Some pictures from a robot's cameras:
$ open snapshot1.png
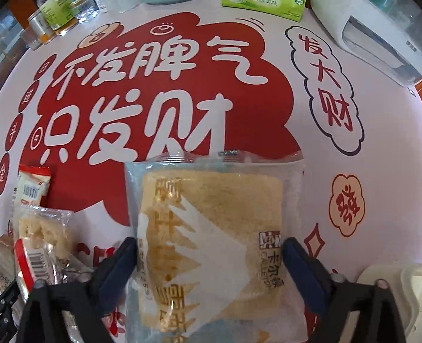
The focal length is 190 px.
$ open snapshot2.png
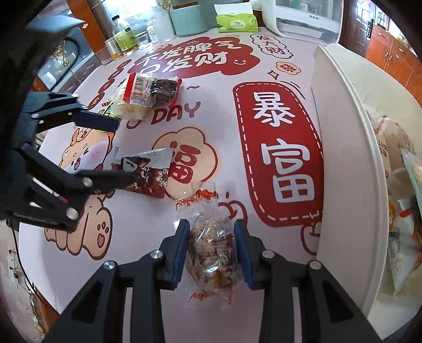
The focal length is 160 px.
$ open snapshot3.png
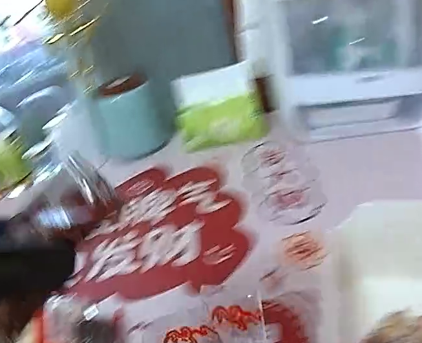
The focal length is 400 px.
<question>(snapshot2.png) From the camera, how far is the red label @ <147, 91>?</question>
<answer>19.1 cm.</answer>
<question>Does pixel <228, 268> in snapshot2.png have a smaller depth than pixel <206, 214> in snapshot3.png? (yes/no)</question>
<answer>Yes.</answer>
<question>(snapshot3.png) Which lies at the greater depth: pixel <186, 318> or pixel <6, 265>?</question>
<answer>Pixel <186, 318>.</answer>
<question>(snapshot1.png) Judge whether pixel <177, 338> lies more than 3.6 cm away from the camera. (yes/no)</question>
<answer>Yes.</answer>
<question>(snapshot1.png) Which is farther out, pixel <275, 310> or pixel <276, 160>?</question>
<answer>Pixel <276, 160>.</answer>
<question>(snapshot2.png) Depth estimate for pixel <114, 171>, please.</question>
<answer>11.3 cm.</answer>
